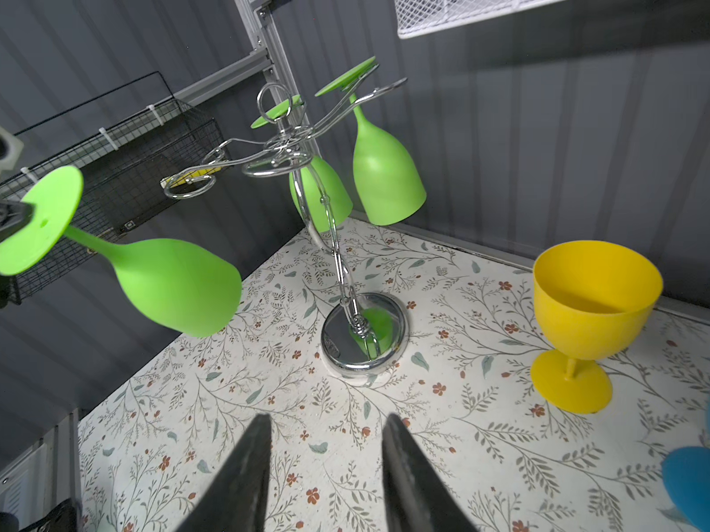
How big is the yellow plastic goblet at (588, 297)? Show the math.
Physical size ~ 18.3 cm
Endpoints: (542, 395), (614, 244)
Size in the image = sqrt((614 - 542)**2 + (395 - 244)**2) = 167 px
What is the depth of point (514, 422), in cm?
34.2
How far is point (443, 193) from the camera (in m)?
0.573
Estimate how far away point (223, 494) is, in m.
0.062
